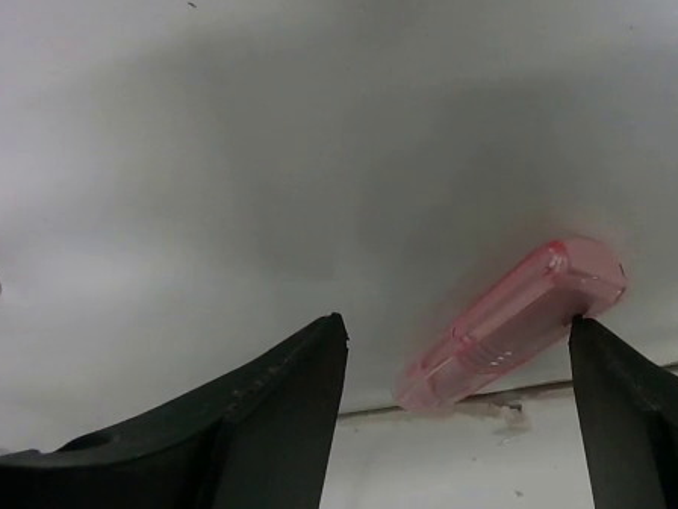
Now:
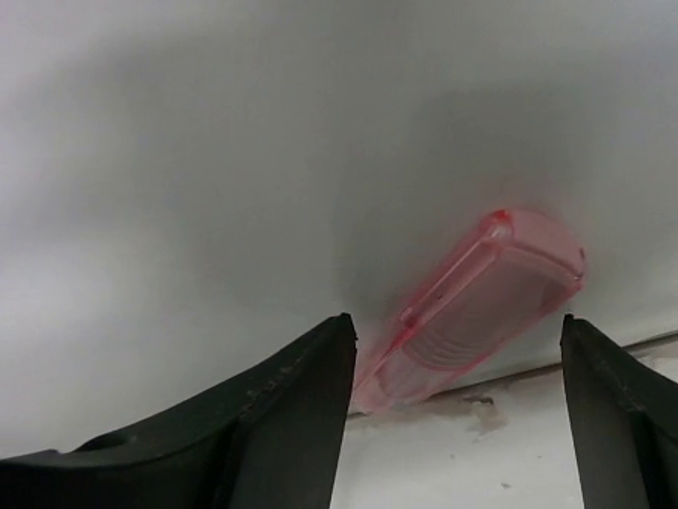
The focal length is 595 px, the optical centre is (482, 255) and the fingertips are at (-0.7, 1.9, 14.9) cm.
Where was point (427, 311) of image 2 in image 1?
[482, 325]
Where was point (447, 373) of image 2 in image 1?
[487, 379]
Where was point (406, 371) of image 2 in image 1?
[457, 377]
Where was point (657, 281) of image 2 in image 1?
out of view
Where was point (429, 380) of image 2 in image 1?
[471, 385]
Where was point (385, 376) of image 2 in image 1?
[437, 379]
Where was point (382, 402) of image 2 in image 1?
[429, 401]
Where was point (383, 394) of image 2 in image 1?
[433, 395]
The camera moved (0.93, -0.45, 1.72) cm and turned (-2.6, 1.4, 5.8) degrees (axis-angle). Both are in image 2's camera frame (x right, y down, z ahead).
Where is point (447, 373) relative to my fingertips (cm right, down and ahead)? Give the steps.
Match in image 1: (487, 379)
Lens distortion: small
Corrected for the turn = (487, 379) rotated by (2.6, -1.4, -5.8) degrees = (484, 351)
Disparity in x = 484 − 447 = 37 px
Pixels from centre = 484 − 482 = 2 px
Depth = (focal length × move right − pixels from centre × move ahead) / disparity = (595 × 0.93 − 2 × 1.72) / 37 = (553.35 − 3.44) / 37 = 549.91 / 37 = 14.9 cm
Right of the camera = (x − centre x) × depth / focal length = (447 − 482) × 14.9 / 595 = -0.9 cm
Down from the camera = (y − centre y) × depth / focal length = (373 − 255) × 14.9 / 595 = 3.0 cm
Offset = (right, down, depth) − fingertips = (-0.9, 3.0, 14.9) − (-0.7, 1.9, 14.9) = (-0.2, 1.1, 0.0) cm
Would the fingertips close on that exact spot? yes
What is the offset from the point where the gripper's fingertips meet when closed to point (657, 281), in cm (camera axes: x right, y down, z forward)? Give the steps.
Match in image 1: out of view, so can't triangulate
Estimated depth ≈ 14.2 cm
Right of the camera = (x − centre x) × depth / focal length = (657 − 482) × 14.2 / 595 = 4.2 cm
Down from the camera = (y − centre y) × depth / focal length = (281 − 255) × 14.2 / 595 = 0.6 cm
Offset = (right, down, depth) − fingertips = (4.2, 0.6, 14.2) − (-0.7, 1.9, 14.9) = (4.9, -1.3, -0.7) cm
Would the fingertips close on that exact spot? maybe
